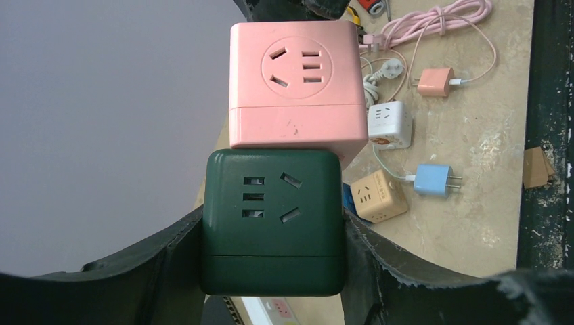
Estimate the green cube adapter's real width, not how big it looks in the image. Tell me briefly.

The green cube adapter: about 5.4 centimeters.

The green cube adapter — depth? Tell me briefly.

Estimated at 11.2 centimeters.

